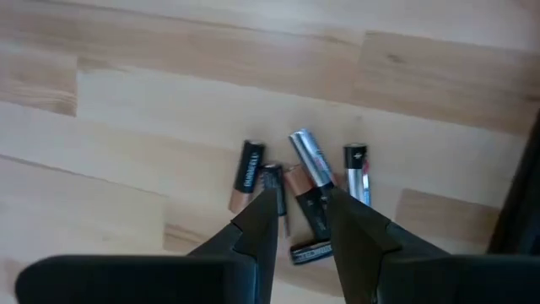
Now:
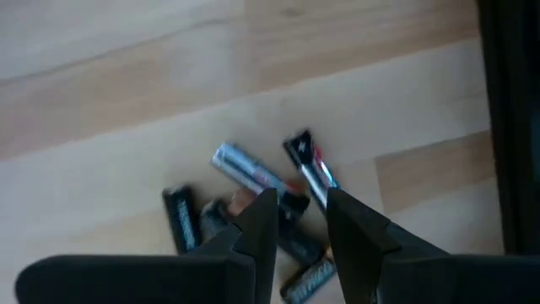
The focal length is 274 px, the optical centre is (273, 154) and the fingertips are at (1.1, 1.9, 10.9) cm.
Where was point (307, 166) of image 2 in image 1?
[353, 171]
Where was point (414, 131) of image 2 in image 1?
[443, 183]
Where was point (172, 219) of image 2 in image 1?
[242, 163]
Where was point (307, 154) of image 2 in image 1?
[359, 162]
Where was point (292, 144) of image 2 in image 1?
[351, 151]
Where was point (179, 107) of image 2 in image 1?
[282, 88]
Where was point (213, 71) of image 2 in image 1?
[318, 74]
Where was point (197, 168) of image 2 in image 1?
[273, 135]
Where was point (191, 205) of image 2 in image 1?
[260, 159]
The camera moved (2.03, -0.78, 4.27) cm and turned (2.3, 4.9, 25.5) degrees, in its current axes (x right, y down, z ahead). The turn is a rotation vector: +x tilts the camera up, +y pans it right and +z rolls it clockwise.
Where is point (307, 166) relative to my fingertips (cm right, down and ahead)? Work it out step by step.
In image 1: (353, 171)
Lens distortion: small
Corrected for the turn = (353, 171) rotated by (-2.3, -4.9, -25.5) degrees = (331, 151)
Parallax in x = 331 − 307 = 24 px
Pixels from centre = 331 − 273 = 58 px
Depth = (focal length × move right − pixels from centre × move ahead) ÷ parallax = (274 × 2.03 − 58 × 4.27) ÷ 24 = (556.22 − 247.66) ÷ 24 = 308.56 ÷ 24 = 12.9 cm
Right of the camera = (x − centre x) × depth ÷ focal length = (307 − 273) × 12.9 ÷ 274 = 1.6 cm
Down from the camera = (y − centre y) × depth ÷ focal length = (166 − 154) × 12.9 ÷ 274 = 0.6 cm
Offset = (right, down, depth) − fingertips = (1.6, 0.6, 12.9) − (1.1, 1.9, 10.9) = (0.5, -1.3, 2.0) cm
If I closed now, would that point be between the fingertips? no
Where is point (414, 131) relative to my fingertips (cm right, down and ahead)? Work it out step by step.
In image 1: (443, 183)
Lens distortion: small
Corrected for the turn = (443, 183) rotated by (-2.3, -4.9, -25.5) degrees = (411, 125)
Parallax in y = 125 − 131 = -6 px, too small to triangulate
Estimated depth ≈ 13.0 cm
Right of the camera = (x − centre x) × depth ÷ focal length = (414 − 273) × 13.0 ÷ 274 = 6.7 cm
Down from the camera = (y − centre y) × depth ÷ focal length = (131 − 154) × 13.0 ÷ 274 = -1.1 cm
Offset = (right, down, depth) − fingertips = (6.7, -1.1, 13.0) − (1.1, 1.9, 10.9) = (5.6, -3.0, 2.1) cm
If I closed now, would that point be between the fingertips? no
